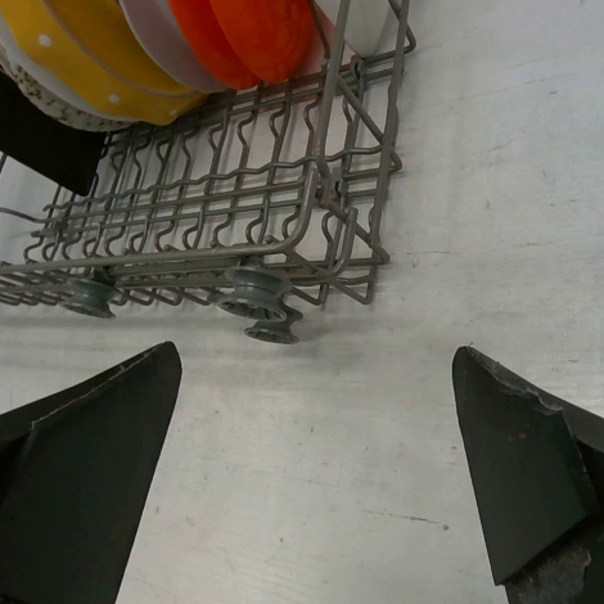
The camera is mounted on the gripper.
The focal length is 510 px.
The yellow plate @ [43, 39] sideways from the fingers: how far? Measure in centimetres. left by 16.3 cm
Along the gripper's forward direction, how far do the fingertips have left to the yellow plate @ [43, 39]? Measure in centimetres. about 21.5 cm
